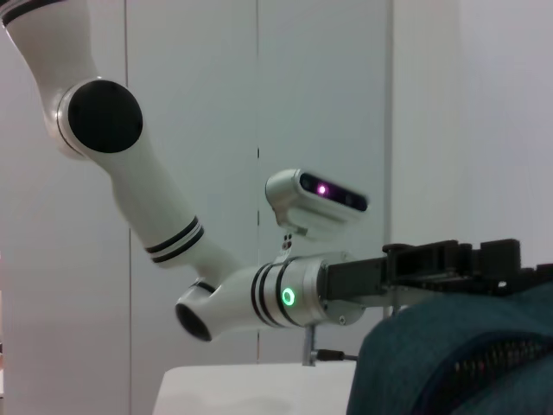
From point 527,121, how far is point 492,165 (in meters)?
0.121

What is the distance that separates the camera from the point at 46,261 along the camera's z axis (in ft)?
4.900

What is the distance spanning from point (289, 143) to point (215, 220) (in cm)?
29.7

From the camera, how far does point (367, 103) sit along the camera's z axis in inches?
57.23

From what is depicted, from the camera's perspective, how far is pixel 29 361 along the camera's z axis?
151.4cm

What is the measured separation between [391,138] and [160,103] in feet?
2.112

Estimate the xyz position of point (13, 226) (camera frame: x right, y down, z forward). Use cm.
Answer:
(-75.4, 4.9, 148.2)

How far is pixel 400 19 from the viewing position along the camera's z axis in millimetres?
1370

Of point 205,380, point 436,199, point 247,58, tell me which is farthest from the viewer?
point 247,58

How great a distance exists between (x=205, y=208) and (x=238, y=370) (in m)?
0.767

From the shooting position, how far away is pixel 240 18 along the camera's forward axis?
55.91 inches

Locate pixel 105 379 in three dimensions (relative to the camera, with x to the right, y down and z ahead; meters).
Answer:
(-0.511, 0.491, 1.528)

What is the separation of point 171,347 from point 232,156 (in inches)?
22.90

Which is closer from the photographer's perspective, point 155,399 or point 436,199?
point 436,199

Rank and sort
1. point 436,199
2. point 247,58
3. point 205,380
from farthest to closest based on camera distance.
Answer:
point 247,58, point 436,199, point 205,380

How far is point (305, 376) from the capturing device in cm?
73.1

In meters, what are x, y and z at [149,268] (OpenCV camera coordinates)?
(-0.378, 0.168, 1.498)

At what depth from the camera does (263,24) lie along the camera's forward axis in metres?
1.424

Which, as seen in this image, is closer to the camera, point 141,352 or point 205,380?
point 205,380

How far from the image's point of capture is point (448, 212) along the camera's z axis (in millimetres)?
1135

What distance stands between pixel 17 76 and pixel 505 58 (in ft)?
4.007

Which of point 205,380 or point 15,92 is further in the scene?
point 15,92

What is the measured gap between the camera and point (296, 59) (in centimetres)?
143.7
